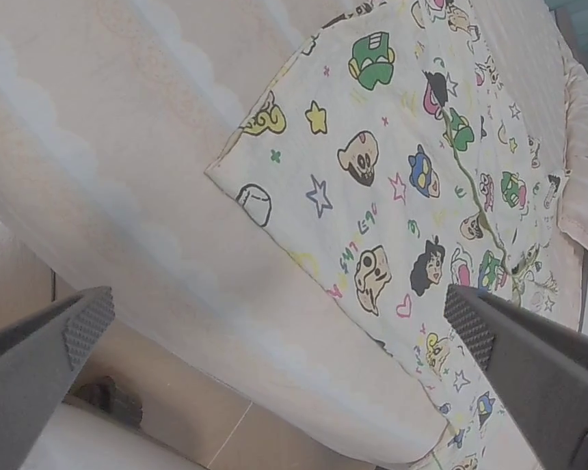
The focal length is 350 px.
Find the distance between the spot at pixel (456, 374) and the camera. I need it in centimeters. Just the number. 36
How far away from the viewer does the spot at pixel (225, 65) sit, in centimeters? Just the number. 17
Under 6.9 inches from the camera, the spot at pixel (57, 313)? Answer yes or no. yes
